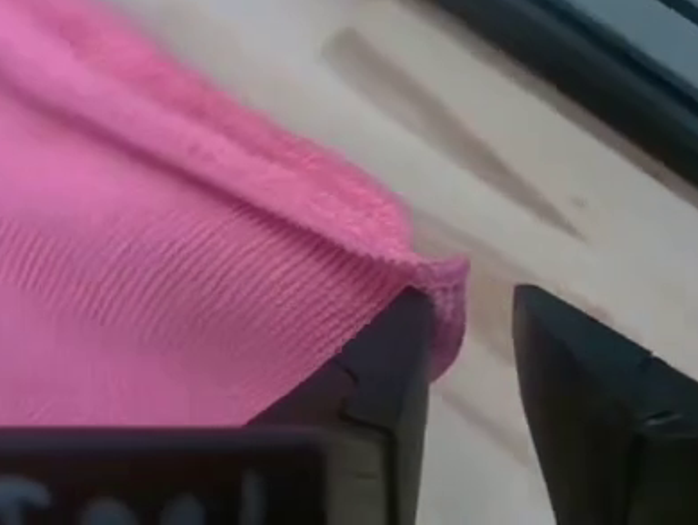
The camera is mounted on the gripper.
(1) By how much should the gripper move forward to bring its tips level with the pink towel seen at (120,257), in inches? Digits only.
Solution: 0.9
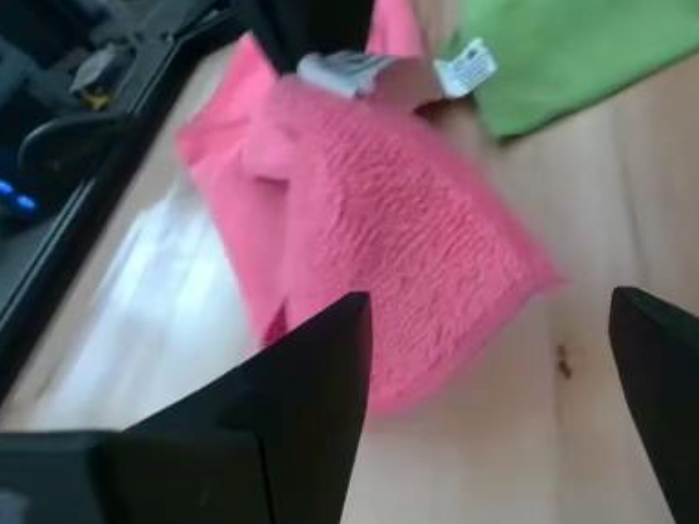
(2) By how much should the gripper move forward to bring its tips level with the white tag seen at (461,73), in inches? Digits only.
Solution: 6.4
